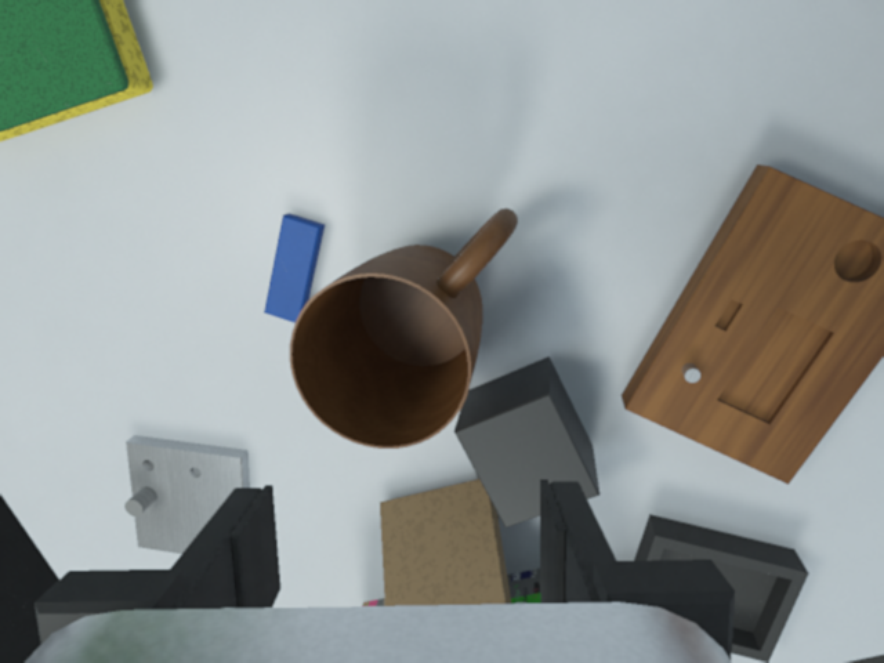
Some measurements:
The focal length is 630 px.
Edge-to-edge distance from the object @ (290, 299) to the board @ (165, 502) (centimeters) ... 8.7
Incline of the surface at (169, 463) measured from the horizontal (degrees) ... 0
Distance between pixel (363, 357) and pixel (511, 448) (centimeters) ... 8.4
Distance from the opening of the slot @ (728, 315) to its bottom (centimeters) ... 0.4
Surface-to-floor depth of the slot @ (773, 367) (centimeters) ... 0.4
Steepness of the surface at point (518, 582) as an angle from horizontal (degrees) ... 90
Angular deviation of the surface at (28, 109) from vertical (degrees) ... 88
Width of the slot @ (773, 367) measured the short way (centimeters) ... 2.7
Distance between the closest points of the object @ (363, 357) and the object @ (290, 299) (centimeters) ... 2.4
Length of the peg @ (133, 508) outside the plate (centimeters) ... 1.4
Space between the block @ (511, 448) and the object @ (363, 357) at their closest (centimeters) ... 1.5
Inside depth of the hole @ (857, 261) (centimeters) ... 0.8
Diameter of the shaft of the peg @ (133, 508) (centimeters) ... 1.1
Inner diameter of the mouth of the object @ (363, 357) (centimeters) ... 6.8
